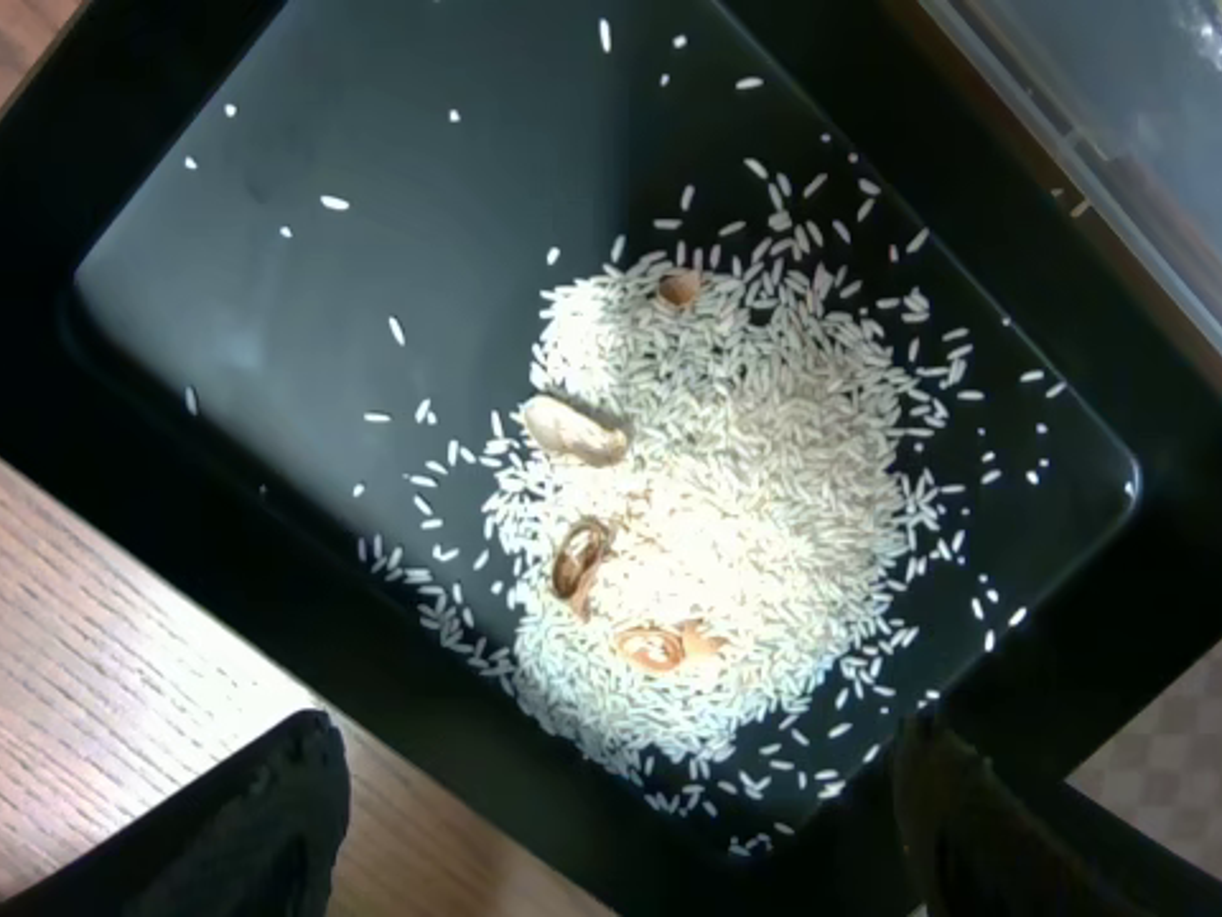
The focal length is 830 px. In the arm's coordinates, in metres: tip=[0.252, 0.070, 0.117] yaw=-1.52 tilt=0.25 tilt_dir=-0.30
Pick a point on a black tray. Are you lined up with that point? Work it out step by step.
Black tray: pixel (52, 347)
Where the gripper would land: (570, 485)
Error right in the picture ≈ -0.126 m
Error up in the picture ≈ 0.034 m
Picture right, in the arm's axes = (cos(yaw), sin(yaw)) = (cos(-1.52), sin(-1.52)) = (0.051, -0.999)
Picture up, in the arm's axes = (-sin(yaw), cos(yaw)) = (0.999, 0.051)
Move = error right * picture right + error up * picture up = -0.126 * (0.051, -0.999) + 0.034 * (0.999, 0.051) = (0.028, 0.128) m
New position = tip + move = (0.252, 0.070) + (0.028, 0.128) = (0.280, 0.198) m
Distance to move = sqrt(0.028^2 + 0.128^2) = 0.131 m
Lined up (within 0.02 m)? 0.131 >= 0.02, so no
